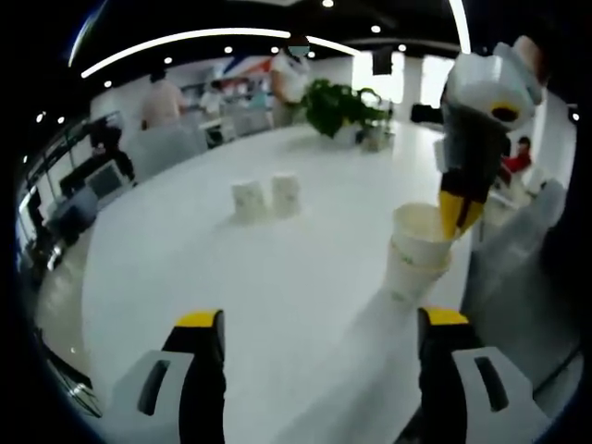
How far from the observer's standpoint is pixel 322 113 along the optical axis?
0.68m

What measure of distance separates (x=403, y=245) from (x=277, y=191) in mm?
273

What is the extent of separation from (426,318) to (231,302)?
247mm

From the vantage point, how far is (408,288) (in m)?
0.20

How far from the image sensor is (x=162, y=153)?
1479 millimetres

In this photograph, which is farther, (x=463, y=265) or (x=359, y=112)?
(x=359, y=112)

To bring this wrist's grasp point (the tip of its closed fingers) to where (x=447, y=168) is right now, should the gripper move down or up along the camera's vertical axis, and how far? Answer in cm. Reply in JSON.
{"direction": "up", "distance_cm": 10.5}

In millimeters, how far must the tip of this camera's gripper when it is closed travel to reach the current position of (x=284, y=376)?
129

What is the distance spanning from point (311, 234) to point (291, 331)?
0.19 m

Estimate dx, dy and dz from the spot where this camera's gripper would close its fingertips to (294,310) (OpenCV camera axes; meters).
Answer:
(-0.025, 0.059, 0.117)

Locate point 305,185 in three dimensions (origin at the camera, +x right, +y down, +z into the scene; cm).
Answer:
(-2.6, -11.1, 51.7)

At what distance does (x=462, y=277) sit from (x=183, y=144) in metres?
2.69

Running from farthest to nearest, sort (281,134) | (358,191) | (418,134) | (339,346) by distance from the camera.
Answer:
1. (418,134)
2. (281,134)
3. (358,191)
4. (339,346)

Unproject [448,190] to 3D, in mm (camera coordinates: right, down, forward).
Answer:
(128, -36, 156)

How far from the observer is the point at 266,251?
32.9 cm

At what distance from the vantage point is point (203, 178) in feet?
1.99

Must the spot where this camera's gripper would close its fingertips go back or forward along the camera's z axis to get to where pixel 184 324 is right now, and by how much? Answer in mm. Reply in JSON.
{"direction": "back", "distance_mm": 42}

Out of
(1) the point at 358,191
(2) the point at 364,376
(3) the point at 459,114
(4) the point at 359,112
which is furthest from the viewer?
(4) the point at 359,112

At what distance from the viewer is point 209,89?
3184mm

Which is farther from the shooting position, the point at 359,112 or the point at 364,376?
the point at 359,112

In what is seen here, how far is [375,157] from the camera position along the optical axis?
705 mm

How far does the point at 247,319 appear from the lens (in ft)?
0.75

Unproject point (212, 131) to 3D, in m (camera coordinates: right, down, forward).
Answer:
(-1.425, -1.314, 2.210)

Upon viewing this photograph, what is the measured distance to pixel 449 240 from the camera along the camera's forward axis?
0.15 meters

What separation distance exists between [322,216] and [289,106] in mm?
1261

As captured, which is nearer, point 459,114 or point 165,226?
point 459,114

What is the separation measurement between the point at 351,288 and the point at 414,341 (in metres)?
0.12
